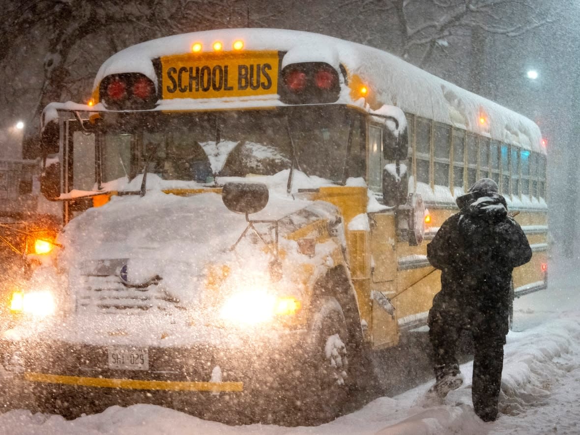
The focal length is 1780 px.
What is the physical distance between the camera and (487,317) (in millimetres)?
11719

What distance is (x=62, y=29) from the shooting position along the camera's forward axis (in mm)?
36969

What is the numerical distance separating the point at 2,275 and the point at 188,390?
57.6ft

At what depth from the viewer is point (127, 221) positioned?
11852 millimetres

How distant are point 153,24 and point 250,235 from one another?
91.5ft

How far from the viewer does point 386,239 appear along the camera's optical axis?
47.4 feet

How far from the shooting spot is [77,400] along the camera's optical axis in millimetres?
11148

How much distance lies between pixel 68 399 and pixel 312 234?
75.2 inches

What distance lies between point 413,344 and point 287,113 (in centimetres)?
559

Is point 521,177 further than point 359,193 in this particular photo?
Yes

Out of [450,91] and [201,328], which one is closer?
[201,328]

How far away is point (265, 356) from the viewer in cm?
1023

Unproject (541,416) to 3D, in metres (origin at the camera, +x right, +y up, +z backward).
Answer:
(1.67, -1.32, -11.84)

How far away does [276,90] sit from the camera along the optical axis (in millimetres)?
12891

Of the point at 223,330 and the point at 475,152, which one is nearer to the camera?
the point at 223,330

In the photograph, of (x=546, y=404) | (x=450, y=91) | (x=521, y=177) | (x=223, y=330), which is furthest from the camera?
(x=521, y=177)

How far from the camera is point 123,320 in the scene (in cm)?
1054

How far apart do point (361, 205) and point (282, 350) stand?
2821 mm

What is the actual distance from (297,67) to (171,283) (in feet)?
8.95

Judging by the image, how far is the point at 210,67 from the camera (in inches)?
520

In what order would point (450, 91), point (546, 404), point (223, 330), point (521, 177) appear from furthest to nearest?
1. point (521, 177)
2. point (450, 91)
3. point (546, 404)
4. point (223, 330)

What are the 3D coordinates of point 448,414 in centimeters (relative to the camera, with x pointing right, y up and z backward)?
(97, -121, -1091)

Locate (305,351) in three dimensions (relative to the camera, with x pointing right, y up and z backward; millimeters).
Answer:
(96, -805, -10742)
